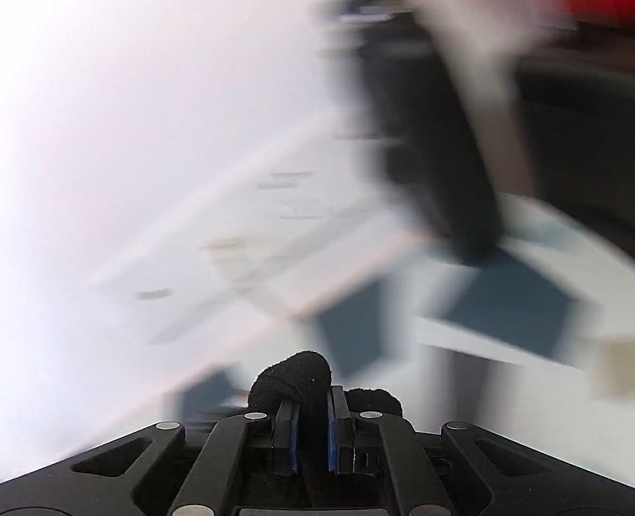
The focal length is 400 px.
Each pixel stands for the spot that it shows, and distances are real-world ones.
measured distance the spot at pixel column 326, row 283 to the spot at pixel column 74, row 224: 265mm
viewer distance to the spot at pixel column 551, row 370: 208mm
the spot at pixel column 74, row 224 distance to camera: 356mm
estimated depth of the spot at pixel column 126, row 219: 364mm
depth to the spot at pixel column 211, row 238: 386mm
the spot at pixel column 326, row 283/the spot at pixel column 397, row 335 farther from lens: the spot at pixel column 326, row 283
distance the spot at pixel column 211, row 238 to the spot at pixel column 551, row 370: 314mm
